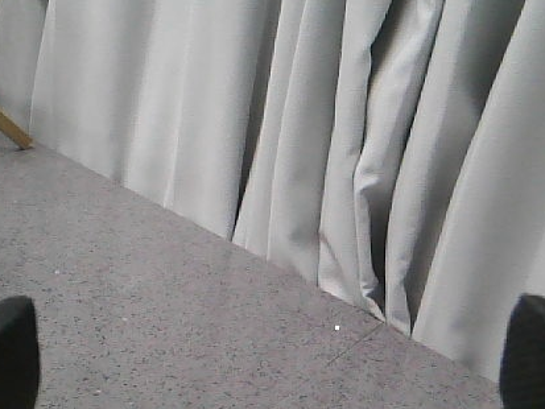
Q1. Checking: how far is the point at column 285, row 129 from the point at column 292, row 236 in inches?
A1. The distance is about 4.6 in.

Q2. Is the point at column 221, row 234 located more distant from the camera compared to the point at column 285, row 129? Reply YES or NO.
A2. YES

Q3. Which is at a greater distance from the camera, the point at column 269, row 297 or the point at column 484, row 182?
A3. My answer is the point at column 269, row 297.

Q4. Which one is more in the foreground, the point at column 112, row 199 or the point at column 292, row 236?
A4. The point at column 292, row 236 is in front.

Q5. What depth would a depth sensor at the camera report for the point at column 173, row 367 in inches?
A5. About 20.6 in.

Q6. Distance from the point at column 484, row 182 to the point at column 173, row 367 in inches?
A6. roughly 11.8 in

